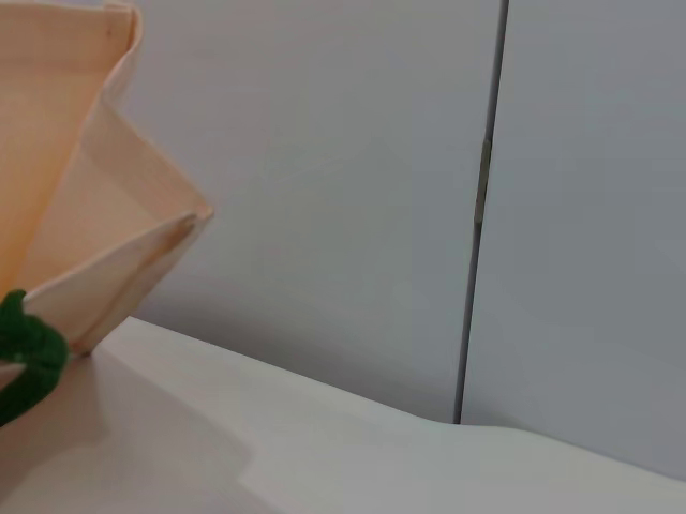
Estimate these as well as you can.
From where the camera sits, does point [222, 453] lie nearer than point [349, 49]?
yes
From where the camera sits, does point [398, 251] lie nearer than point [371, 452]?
no
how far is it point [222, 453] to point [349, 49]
0.239 m
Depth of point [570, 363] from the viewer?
0.362 m
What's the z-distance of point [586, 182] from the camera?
0.337 m
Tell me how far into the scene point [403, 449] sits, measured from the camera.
0.342 m
